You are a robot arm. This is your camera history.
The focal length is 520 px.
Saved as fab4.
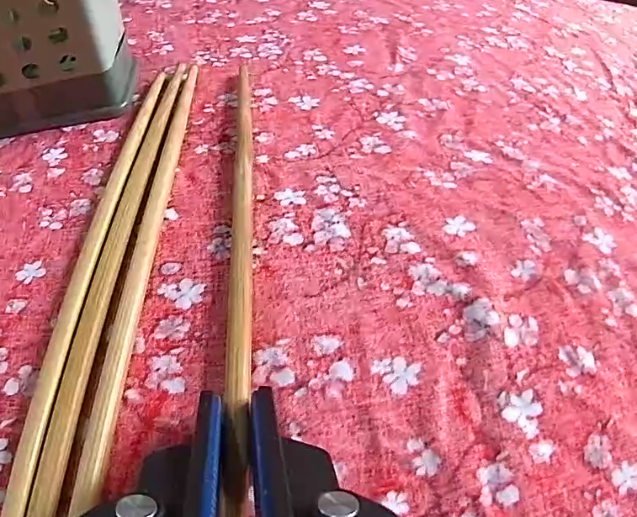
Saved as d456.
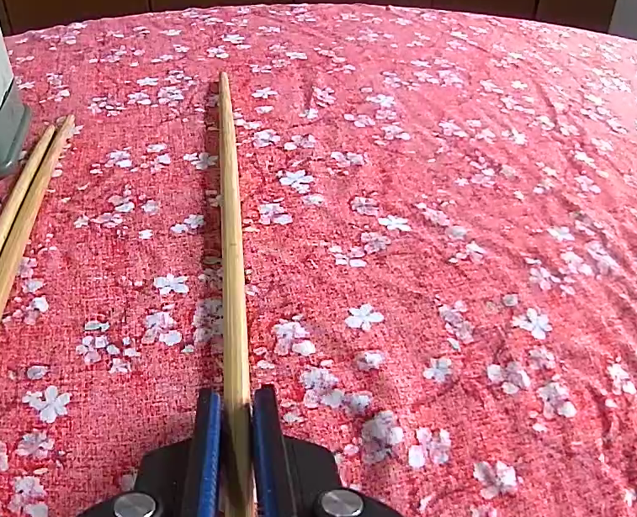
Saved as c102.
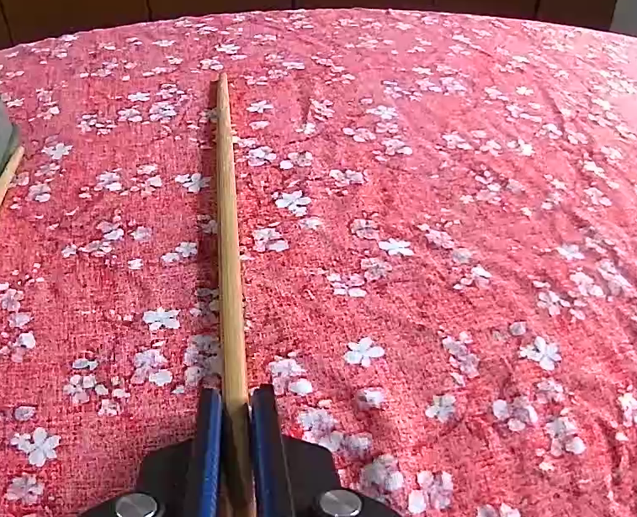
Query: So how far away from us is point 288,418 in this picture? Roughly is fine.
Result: Approximately 0.13 m.
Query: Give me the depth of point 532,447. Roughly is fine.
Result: Depth: 0.12 m.
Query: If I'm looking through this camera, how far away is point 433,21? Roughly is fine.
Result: Estimated at 0.31 m.
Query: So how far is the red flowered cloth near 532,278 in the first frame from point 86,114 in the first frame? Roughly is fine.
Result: Estimated: 0.19 m.
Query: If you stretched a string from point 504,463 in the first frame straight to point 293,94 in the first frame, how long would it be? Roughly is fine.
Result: It comes to 0.17 m.
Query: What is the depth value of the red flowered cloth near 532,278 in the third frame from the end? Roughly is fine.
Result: 0.16 m from the camera.
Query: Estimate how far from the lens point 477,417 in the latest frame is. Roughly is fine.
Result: The camera is 0.13 m from point 477,417 in the latest frame.
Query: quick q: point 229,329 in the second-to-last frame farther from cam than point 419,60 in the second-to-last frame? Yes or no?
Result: no
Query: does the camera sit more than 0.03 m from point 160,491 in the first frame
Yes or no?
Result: yes
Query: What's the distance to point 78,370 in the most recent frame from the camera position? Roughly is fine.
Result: Around 0.13 m.
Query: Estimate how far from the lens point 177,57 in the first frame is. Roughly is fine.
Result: The camera is 0.25 m from point 177,57 in the first frame.
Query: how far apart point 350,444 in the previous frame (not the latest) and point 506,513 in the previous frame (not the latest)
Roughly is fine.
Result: About 0.04 m apart.
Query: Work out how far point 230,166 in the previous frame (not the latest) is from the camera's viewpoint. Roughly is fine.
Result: Approximately 0.19 m.
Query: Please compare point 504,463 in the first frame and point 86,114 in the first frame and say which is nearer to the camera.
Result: Point 504,463 in the first frame is closer to the camera.
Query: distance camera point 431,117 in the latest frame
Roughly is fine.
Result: 0.23 m or so.
